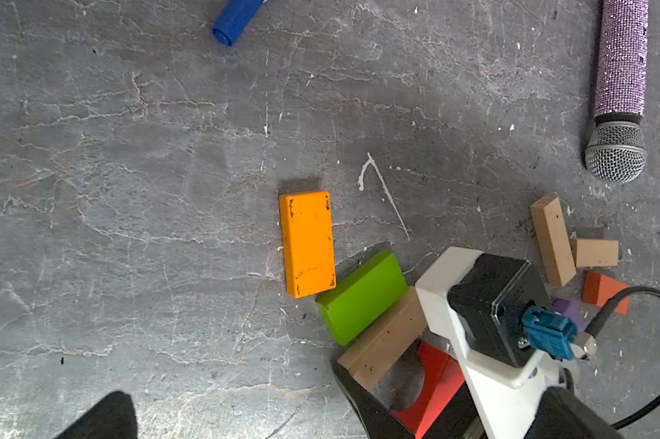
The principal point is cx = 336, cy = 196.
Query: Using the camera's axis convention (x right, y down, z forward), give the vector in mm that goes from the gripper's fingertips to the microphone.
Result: (258, -75, 289)
